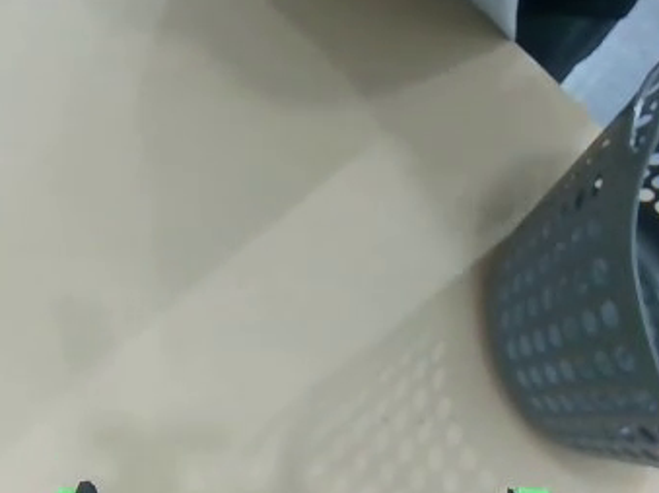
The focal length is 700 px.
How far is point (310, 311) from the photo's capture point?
0.462 meters

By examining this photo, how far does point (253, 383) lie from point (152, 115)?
0.198 meters

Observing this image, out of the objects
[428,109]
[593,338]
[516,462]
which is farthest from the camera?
[428,109]

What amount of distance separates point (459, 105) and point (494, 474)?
11.01 inches

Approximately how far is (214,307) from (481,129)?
9.86 inches

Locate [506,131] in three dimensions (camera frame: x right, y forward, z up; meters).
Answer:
(0.140, 0.544, 0.093)

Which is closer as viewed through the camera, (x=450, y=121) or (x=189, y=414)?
(x=189, y=414)

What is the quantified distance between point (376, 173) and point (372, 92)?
0.222 feet

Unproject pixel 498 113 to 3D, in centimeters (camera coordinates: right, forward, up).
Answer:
(13.5, 54.8, 10.8)

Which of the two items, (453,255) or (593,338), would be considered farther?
(453,255)

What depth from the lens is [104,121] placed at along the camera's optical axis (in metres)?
0.467

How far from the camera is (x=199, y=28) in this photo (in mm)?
506

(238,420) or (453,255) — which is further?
(453,255)

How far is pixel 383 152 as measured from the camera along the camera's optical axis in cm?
51.0

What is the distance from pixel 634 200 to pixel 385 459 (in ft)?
0.791

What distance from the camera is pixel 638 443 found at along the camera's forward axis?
36.0 cm

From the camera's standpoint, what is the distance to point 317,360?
1.490 feet

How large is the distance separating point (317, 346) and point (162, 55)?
0.238m

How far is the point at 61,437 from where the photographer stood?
400 millimetres

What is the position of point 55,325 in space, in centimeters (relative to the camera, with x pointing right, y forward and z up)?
(-17.3, 41.9, -4.8)

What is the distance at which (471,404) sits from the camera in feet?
1.544

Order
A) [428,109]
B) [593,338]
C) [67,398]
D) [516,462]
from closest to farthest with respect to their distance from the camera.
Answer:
[593,338] → [67,398] → [516,462] → [428,109]

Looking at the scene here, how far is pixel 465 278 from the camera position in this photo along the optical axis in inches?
19.57
